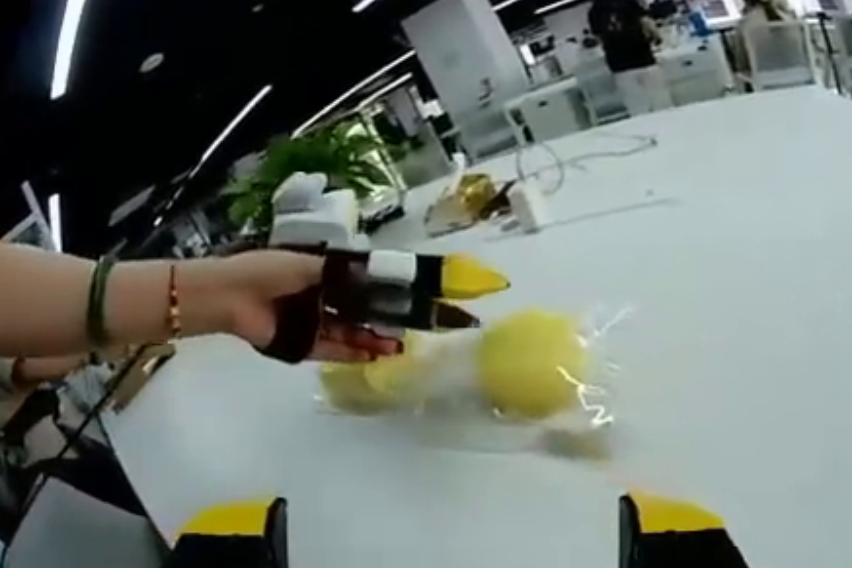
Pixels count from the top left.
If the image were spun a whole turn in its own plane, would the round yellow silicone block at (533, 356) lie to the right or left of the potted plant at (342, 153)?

Right

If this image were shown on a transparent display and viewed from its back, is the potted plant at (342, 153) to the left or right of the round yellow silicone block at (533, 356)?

Right

